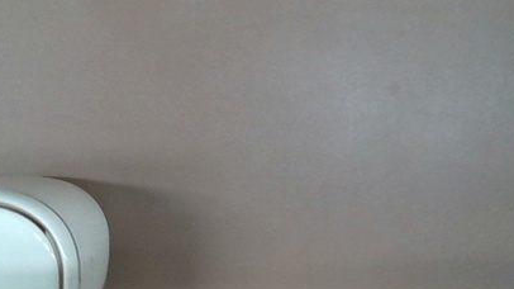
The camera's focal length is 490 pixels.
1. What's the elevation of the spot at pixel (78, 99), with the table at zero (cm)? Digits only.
0
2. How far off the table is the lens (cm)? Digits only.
43
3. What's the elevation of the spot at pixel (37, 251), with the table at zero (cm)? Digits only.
14
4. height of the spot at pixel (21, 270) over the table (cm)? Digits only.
14
